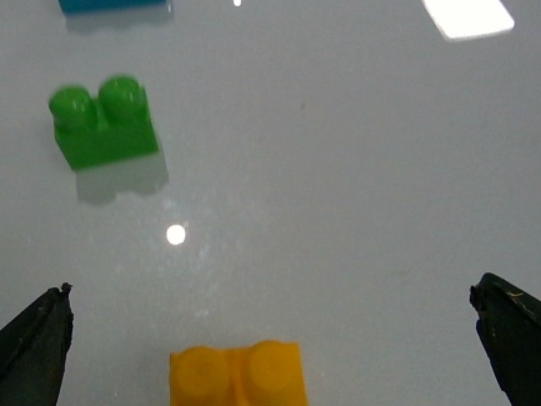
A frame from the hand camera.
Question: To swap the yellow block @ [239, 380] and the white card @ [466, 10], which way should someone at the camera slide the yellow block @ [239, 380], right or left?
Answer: right

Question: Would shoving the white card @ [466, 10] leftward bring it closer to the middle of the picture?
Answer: yes

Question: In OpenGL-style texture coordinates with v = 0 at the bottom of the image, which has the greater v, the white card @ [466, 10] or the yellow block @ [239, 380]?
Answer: the white card

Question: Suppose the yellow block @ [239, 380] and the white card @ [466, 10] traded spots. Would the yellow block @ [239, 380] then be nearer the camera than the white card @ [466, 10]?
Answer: no

